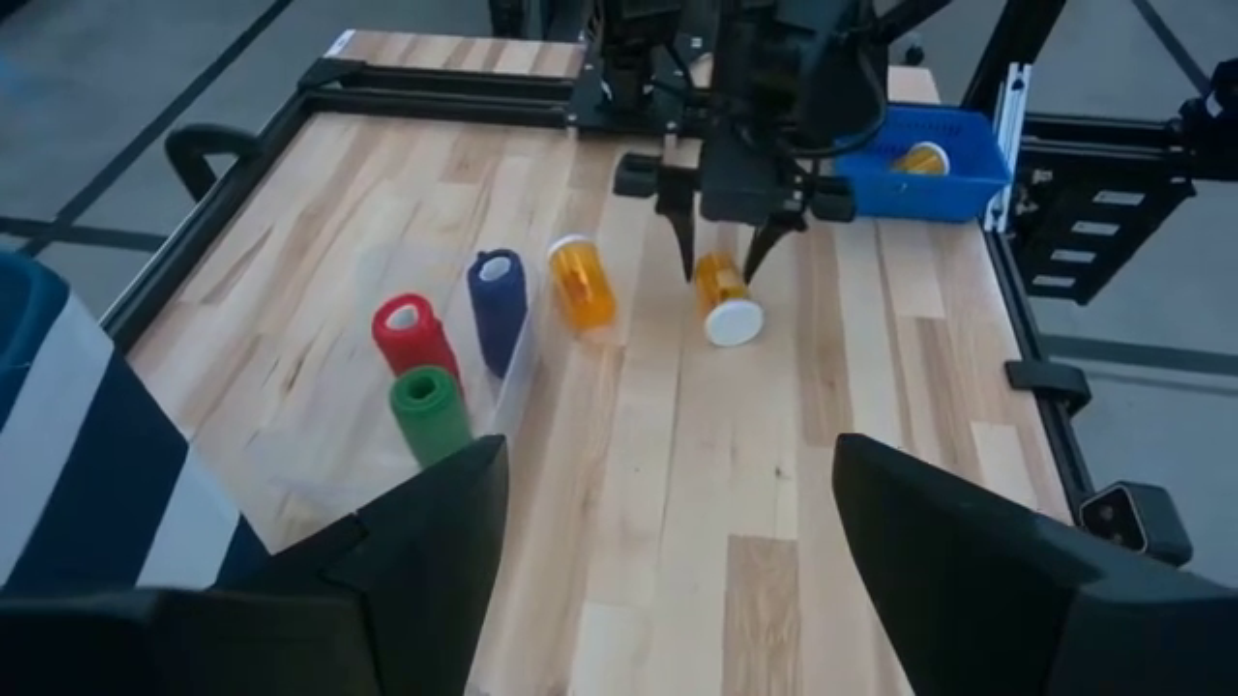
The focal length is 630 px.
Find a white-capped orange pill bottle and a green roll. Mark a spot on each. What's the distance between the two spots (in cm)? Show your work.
White-capped orange pill bottle: at (577, 273), depth ≈ 52.5 cm
Green roll: at (428, 405), depth ≈ 35.3 cm
Offset across the image ≈ 12.0 cm
Depth offset = 52.5 − 35.3 = 17.2 cm
Total distance = √(offset across the image² + depth offset²) = √(12.0² + 17.2²) = 21.0 cm
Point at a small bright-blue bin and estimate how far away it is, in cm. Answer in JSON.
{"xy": [948, 200], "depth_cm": 61.1}
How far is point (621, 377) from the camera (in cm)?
50.8
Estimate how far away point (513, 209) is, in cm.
63.6
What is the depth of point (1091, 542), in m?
0.068
